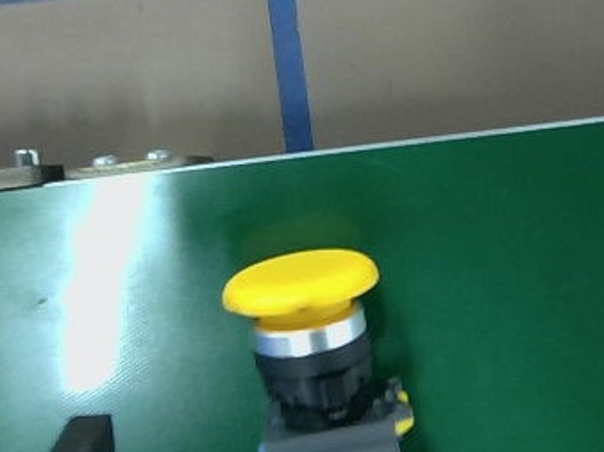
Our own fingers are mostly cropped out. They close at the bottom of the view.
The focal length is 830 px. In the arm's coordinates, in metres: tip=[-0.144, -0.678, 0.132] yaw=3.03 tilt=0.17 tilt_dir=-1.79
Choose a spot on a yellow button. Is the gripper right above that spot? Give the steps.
Yellow button: pixel (299, 290)
Spot straight below the gripper: (357, 369)
Gap right in the picture ≈ -0.015 m
Gap up in the picture ≈ 0.021 m
Picture right, in the arm's axes = (cos(yaw), sin(yaw)) = (cos(3.03), sin(3.03)) = (-0.994, 0.111)
Picture up, in the arm's axes = (-sin(yaw), cos(yaw)) = (-0.111, -0.994)
Move = gap right × picture right + gap up × picture up = -0.015 × (-0.994, 0.111) + 0.021 × (-0.111, -0.994) = (0.013, -0.023) m
Goal = tip + move = (-0.144, -0.678) + (0.013, -0.023) = (-0.131, -0.701) m
Distance to move = √(0.013² + (-0.023)²) = 0.026 m
Lined up (within 0.02 m)? 0.026 ≥ 0.02, so no
